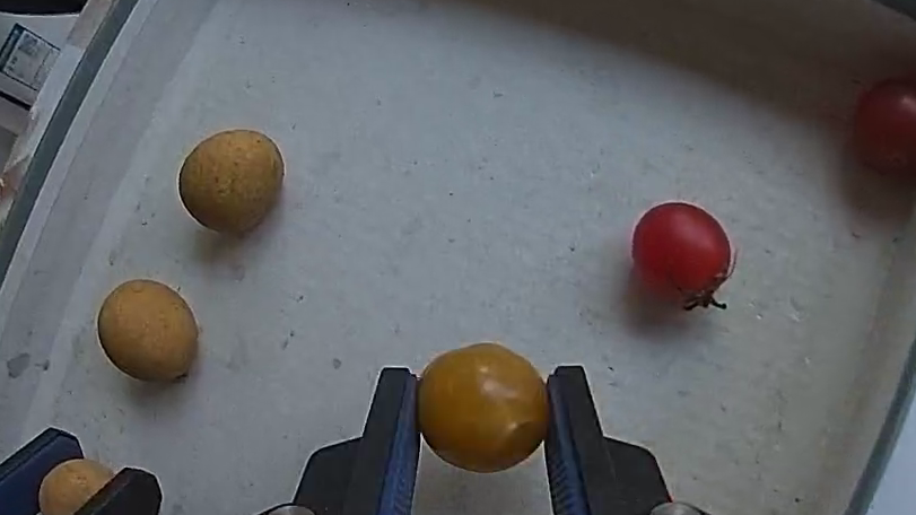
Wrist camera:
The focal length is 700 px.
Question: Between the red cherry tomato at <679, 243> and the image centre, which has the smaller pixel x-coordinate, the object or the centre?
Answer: The centre.

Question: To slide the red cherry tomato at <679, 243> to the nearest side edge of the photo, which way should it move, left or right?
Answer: Right.

